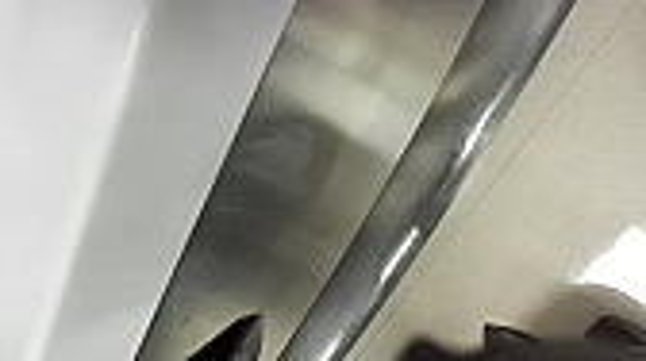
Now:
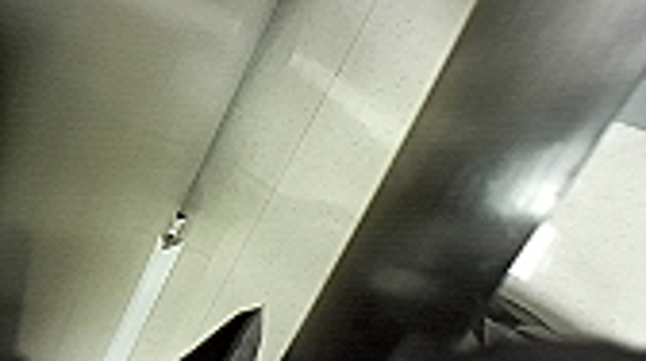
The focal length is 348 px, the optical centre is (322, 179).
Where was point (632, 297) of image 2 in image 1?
out of view
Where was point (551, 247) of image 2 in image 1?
out of view
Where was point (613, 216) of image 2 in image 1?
out of view
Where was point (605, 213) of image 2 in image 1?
out of view
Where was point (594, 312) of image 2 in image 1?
out of view
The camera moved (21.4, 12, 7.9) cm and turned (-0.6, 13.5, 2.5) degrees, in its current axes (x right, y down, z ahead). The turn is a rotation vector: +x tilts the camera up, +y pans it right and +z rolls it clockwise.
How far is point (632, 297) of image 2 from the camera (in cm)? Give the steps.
Same point in image 1: out of view, so can't triangulate
Depth by eye ≈ 61.8 cm
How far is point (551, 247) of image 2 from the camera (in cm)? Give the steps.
Same point in image 1: out of view, so can't triangulate
Depth by eye ≈ 64.9 cm
